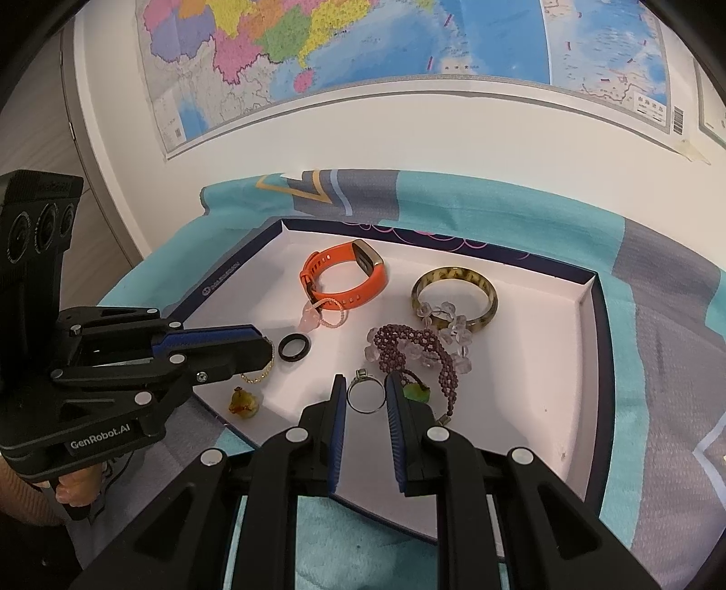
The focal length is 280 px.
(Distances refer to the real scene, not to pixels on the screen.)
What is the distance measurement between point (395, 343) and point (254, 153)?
0.399 metres

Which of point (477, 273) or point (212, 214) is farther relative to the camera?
point (212, 214)

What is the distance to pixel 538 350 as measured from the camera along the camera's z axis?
0.151 meters

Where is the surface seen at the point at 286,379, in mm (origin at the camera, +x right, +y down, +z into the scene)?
(-49, 41, 169)

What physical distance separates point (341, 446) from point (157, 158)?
84.3 cm

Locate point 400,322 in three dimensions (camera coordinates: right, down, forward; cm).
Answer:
(2.4, 0.6, 18.6)

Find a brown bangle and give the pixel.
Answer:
(454, 295)

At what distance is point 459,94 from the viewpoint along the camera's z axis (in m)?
0.195

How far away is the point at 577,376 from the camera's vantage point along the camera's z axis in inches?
5.19

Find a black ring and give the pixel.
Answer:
(295, 347)

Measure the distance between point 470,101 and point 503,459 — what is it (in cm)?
28.6

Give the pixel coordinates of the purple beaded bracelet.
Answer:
(418, 350)

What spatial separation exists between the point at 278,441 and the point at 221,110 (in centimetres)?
50.7

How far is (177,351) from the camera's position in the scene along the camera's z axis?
102 millimetres

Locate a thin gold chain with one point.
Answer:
[257, 375]

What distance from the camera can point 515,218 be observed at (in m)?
0.236

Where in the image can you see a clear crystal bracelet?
[445, 318]

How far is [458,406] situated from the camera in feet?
0.455

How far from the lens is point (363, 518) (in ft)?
0.347

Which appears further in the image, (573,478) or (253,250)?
(253,250)

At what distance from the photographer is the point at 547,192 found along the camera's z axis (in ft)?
0.706

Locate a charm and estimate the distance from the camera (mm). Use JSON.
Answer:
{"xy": [325, 316], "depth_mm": 201}

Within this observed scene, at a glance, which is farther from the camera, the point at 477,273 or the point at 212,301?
the point at 212,301
